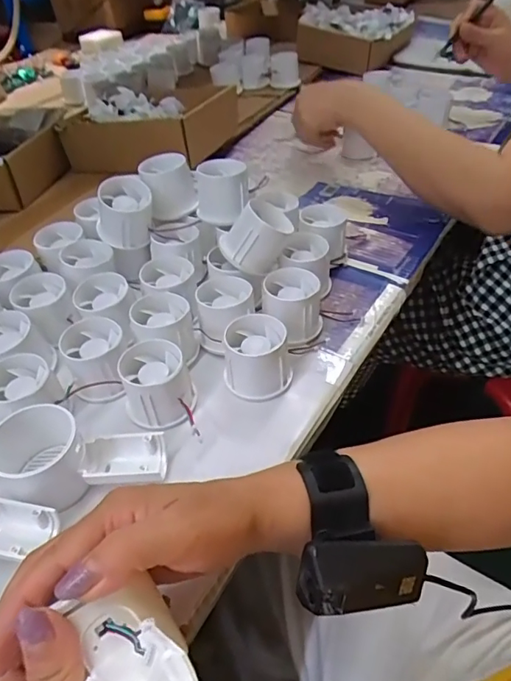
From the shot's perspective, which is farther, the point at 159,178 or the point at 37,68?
the point at 37,68

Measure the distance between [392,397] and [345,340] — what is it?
0.506 meters

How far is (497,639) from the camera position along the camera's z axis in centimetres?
39.2

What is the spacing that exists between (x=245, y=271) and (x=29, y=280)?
207 millimetres

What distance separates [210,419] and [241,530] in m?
0.149

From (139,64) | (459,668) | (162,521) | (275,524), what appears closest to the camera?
(162,521)

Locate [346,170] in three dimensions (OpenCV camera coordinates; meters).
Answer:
(0.134, -0.251, 0.728)

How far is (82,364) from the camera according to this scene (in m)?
0.399

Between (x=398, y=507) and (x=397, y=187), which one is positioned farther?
(x=397, y=187)

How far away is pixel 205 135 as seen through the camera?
2.468 feet

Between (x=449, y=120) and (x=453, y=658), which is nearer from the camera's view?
(x=453, y=658)

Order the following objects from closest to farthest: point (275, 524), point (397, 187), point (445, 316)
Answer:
point (275, 524), point (397, 187), point (445, 316)

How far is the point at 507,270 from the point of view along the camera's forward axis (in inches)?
27.91

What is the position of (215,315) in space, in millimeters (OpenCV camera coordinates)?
(-35, -21, 428)

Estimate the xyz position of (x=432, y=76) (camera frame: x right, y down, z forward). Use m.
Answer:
(0.364, -0.543, 1.017)

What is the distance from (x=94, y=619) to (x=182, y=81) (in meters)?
1.081

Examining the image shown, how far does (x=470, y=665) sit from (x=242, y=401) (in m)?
0.267

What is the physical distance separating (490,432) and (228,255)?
0.262 m

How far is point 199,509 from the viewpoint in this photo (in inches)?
9.73

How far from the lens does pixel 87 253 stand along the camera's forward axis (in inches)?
19.86

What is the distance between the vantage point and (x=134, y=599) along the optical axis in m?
0.228

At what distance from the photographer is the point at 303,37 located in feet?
3.344

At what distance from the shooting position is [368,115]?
586 millimetres
